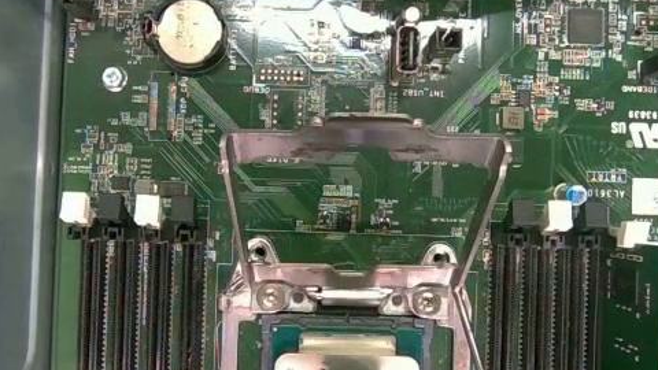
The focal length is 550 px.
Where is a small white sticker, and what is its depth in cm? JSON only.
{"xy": [651, 192], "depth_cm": 17.0}
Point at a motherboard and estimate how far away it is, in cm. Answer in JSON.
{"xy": [459, 174], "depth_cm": 17.0}
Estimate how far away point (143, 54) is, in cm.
17.1
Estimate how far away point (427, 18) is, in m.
0.171
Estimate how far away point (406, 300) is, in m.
0.160
